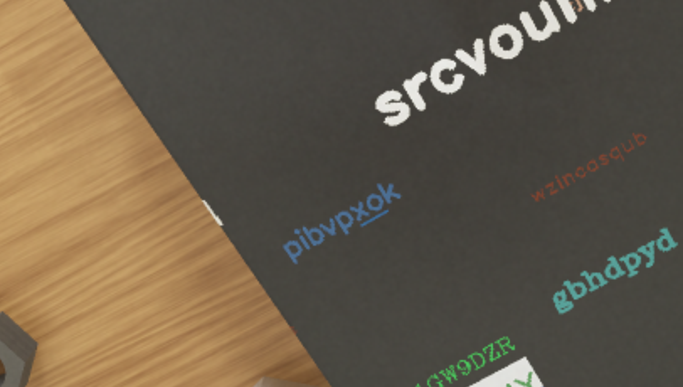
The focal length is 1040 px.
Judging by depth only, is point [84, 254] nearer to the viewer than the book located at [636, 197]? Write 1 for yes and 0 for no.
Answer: 0
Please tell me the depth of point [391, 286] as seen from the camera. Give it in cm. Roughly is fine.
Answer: approx. 21 centimetres
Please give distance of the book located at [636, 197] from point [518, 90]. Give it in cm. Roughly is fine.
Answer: approx. 3 centimetres
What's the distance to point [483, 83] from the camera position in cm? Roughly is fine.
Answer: approx. 19 centimetres
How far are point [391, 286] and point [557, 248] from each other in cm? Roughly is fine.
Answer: approx. 3 centimetres
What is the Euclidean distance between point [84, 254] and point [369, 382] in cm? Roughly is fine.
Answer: approx. 8 centimetres
